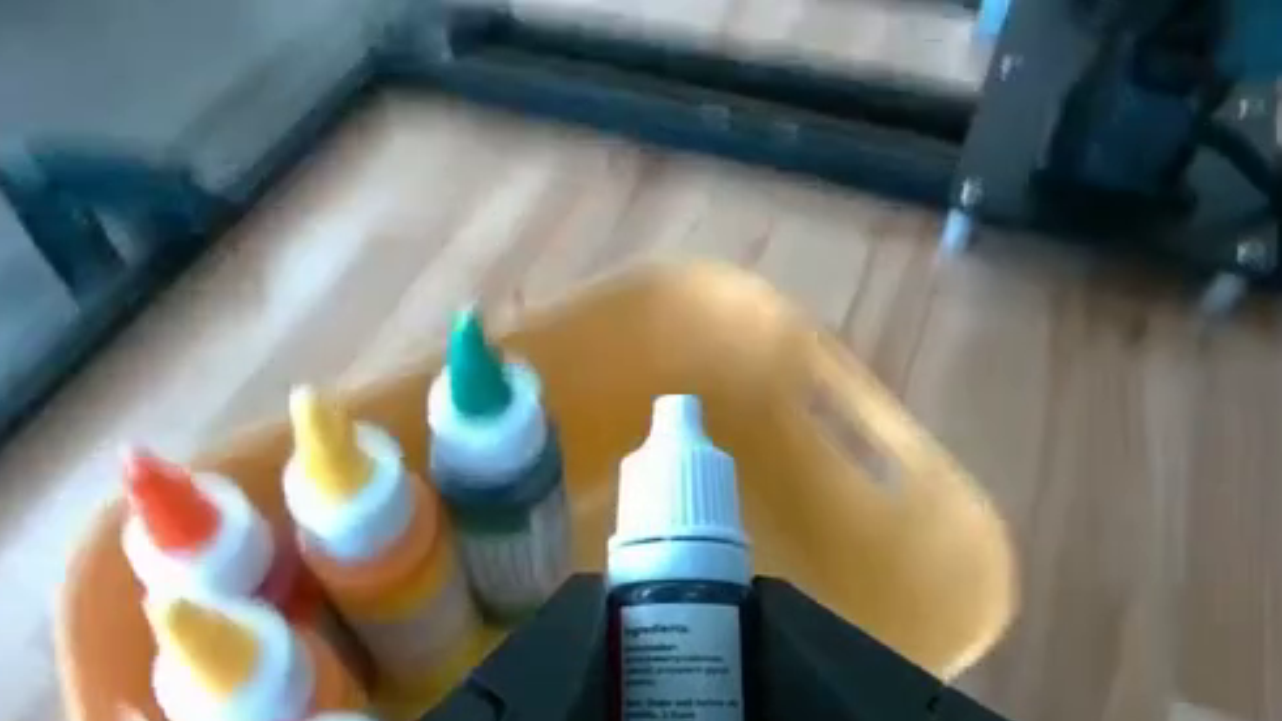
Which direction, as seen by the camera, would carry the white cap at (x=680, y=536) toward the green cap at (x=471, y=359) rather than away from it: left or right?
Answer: left
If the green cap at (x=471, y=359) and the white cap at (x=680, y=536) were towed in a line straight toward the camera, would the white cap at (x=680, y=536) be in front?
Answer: yes
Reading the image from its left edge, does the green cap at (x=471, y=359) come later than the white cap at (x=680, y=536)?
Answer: no
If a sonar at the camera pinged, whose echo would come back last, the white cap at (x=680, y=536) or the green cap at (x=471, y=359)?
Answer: the green cap
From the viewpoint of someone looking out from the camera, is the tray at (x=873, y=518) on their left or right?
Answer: right
